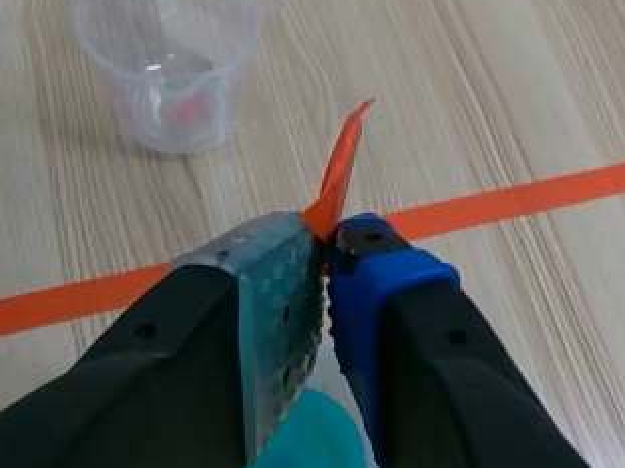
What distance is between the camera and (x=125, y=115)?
0.433 m

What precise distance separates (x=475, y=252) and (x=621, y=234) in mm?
95

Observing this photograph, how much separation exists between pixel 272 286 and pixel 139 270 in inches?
13.23

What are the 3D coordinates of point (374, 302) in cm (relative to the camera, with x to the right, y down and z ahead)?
(0.8, 0.9, 10.3)

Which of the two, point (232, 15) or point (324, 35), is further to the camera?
point (324, 35)

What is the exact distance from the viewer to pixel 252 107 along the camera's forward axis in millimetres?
480

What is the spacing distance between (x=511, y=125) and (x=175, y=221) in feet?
0.701

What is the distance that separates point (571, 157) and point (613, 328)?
0.365ft

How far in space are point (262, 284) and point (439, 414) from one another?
0.037 m

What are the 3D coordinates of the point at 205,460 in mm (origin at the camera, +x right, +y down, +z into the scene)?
(-13, 28, 98)

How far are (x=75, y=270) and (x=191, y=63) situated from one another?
0.143m

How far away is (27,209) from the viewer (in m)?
0.446

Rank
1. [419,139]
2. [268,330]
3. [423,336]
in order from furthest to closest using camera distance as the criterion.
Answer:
[419,139]
[268,330]
[423,336]

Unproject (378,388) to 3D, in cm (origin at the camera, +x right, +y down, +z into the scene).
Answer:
(0.9, 2.1, 10.8)

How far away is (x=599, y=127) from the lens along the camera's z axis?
0.491 metres

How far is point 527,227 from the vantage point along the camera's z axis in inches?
18.18

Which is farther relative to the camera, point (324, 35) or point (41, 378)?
point (324, 35)

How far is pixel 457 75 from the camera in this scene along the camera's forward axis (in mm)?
499

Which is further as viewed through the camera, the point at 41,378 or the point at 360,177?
the point at 360,177

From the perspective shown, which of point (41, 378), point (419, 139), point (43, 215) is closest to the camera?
point (41, 378)

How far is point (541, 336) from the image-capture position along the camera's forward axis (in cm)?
43.7

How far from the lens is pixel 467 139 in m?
0.481

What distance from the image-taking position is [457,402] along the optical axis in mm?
77
